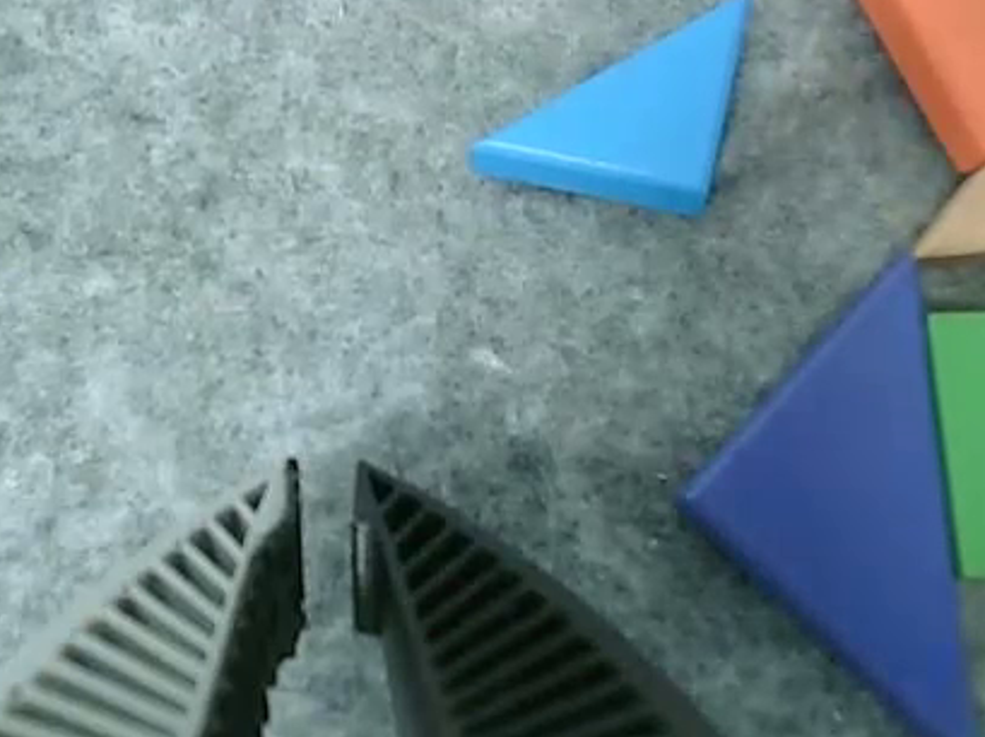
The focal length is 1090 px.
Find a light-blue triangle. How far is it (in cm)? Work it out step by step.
Location: (620, 128)
Opposite edges: (604, 70), (688, 213)
Apparent size = sqrt((688 - 604)^2 + (213 - 70)^2) = 166 px
Physical size ≈ 2.5 cm
Depth = focal length * physical size / apparent size = 1090 * 2.5 / 166 = 16.4 cm
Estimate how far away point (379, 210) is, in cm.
16.7
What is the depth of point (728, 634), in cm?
15.4
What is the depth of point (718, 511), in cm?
14.5
